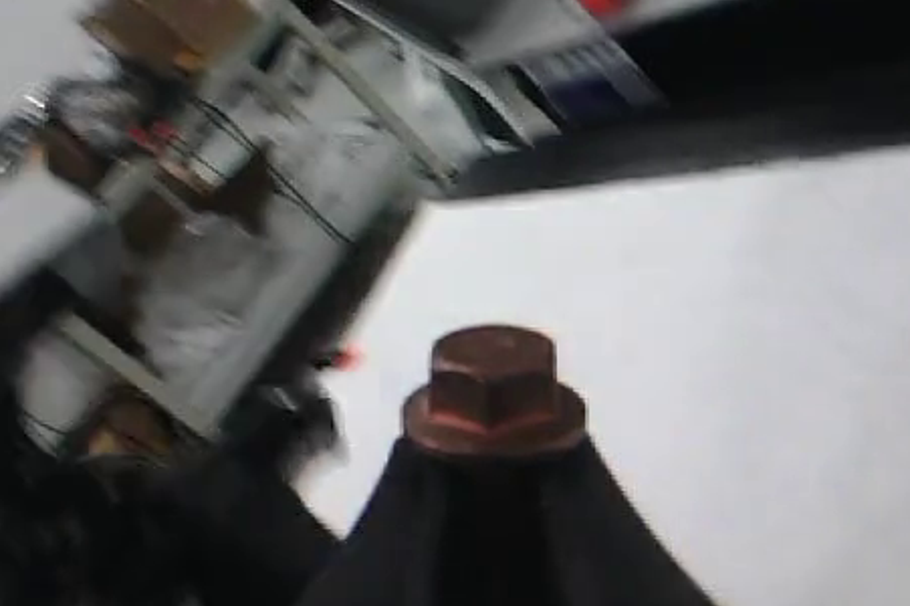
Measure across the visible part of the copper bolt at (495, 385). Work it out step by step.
Actual span ≈ 1.3 cm
Edges: (495, 326), (495, 457)
Span in the image = 457 - 326 = 131 px
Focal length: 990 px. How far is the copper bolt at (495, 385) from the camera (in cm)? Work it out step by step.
Distance = focal length × actual span / span in the image = 990 × 1.3 / 131 = 9.8 cm
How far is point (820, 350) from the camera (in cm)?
38.4
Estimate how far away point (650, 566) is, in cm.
8.4
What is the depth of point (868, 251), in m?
0.403
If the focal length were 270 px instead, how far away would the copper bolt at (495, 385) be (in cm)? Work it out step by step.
Distance = focal length × actual span / span in the image = 270 × 1.3 / 131 = 2.7 cm
